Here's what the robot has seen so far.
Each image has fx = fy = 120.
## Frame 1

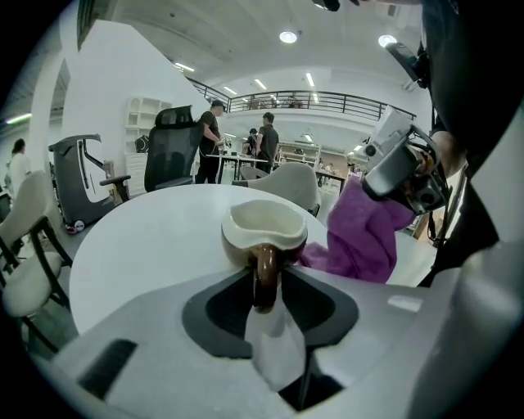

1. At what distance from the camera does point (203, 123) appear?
29.3 in
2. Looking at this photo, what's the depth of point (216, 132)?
66.5 in
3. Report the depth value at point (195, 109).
101.9 in
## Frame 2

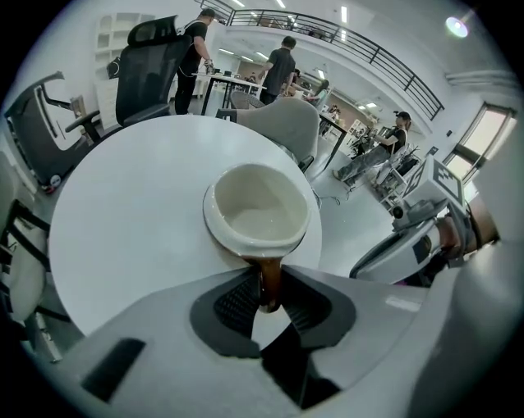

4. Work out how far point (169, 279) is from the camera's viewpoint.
4.3 in
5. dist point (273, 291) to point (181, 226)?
5.3 in
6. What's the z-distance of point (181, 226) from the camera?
5.7 in
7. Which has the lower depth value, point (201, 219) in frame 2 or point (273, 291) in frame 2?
Point (273, 291) in frame 2
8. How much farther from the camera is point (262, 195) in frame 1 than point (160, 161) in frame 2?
9.1 in
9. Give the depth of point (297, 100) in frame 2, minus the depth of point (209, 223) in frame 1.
12.1 in
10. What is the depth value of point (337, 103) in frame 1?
135.2 in
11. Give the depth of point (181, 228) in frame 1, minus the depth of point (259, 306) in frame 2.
3.7 in
